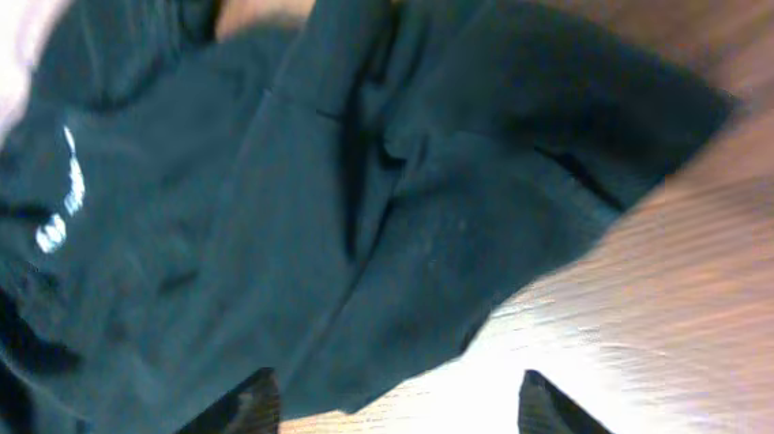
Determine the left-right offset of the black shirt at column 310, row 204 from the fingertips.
Left 4.5 centimetres

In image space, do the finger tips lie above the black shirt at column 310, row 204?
No

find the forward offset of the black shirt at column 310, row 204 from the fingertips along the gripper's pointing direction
About 13.3 centimetres

